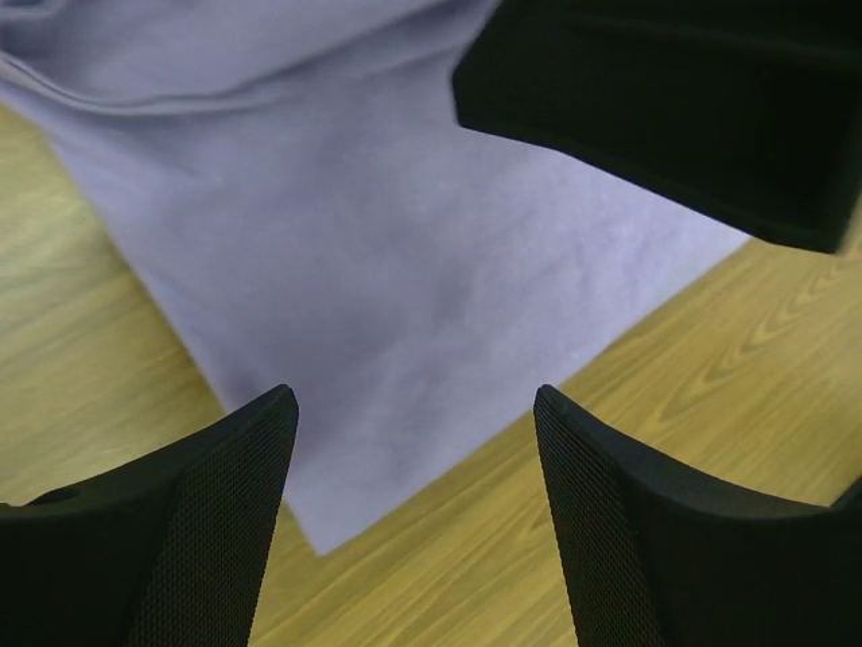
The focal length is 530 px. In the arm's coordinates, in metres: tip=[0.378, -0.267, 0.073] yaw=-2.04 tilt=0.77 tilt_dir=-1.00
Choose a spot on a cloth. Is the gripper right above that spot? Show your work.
Cloth: pixel (379, 256)
Spot straight below the gripper: (358, 353)
Offset right in the image ~ 0.008 m
Offset up in the image ~ 0.034 m
Image right, in the arm's axes = (cos(yaw), sin(yaw)) = (cos(-2.04), sin(-2.04)) = (-0.452, -0.892)
Image up, in the arm's axes = (-sin(yaw), cos(yaw)) = (0.892, -0.452)
Move = offset right * image right + offset up * image up = 0.008 * (-0.452, -0.892) + 0.034 * (0.892, -0.452) = (0.027, -0.023) m
Target = tip + move = (0.378, -0.267) + (0.027, -0.023) = (0.405, -0.290) m
Distance to move = sqrt(0.027**2 + (-0.023)**2) = 0.035 m
Lined up (within 0.02 m)? 0.035 >= 0.02, so no
